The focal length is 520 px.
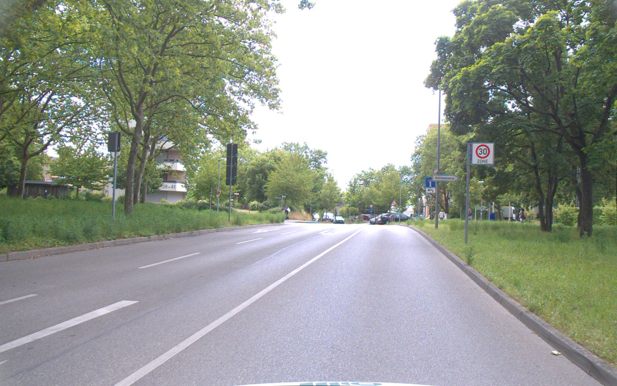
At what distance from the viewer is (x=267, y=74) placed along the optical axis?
23384mm

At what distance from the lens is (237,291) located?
27.0 ft

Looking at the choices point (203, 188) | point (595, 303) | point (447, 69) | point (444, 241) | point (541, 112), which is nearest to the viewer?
point (595, 303)

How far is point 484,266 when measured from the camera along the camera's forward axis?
405 inches

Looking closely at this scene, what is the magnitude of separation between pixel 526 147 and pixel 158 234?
20.2m

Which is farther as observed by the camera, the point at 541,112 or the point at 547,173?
the point at 547,173

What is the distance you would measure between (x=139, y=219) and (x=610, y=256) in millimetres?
14201

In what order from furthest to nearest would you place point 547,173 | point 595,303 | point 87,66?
point 87,66
point 547,173
point 595,303

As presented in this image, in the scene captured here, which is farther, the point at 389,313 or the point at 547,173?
the point at 547,173

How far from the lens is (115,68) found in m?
23.1

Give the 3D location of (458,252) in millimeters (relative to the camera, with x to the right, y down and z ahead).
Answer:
(3661, 1507, 13120)

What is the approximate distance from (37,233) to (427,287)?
9989 mm

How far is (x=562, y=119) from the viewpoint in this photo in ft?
76.6

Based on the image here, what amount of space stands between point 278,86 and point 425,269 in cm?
1496

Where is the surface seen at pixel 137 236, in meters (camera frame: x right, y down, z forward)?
(-5.51, 1.39, 16.23)

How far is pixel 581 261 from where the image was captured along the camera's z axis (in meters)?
11.0

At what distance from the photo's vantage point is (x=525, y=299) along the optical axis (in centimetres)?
727

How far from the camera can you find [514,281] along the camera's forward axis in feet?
28.4

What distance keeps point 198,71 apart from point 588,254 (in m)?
16.4

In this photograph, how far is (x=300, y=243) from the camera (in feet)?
55.2

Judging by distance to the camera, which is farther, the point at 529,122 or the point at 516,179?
the point at 516,179

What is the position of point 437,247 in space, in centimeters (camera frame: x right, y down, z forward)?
(389, 173, 1625)

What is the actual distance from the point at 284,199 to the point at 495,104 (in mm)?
42243
